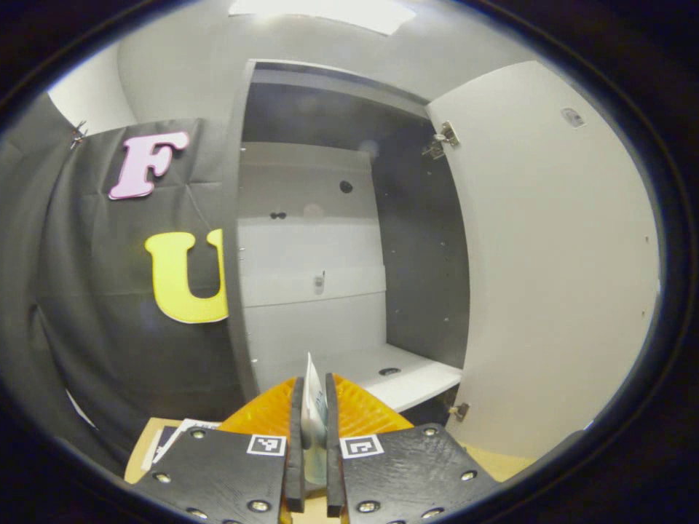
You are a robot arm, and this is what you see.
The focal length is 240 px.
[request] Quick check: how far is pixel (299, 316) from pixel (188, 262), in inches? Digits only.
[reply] 15.7
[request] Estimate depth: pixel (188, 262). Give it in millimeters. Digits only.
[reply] 574
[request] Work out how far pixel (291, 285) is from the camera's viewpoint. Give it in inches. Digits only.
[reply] 20.0
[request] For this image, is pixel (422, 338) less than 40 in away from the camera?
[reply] Yep.
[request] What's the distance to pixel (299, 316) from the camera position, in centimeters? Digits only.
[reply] 50.9
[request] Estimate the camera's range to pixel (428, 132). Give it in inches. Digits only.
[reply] 16.0
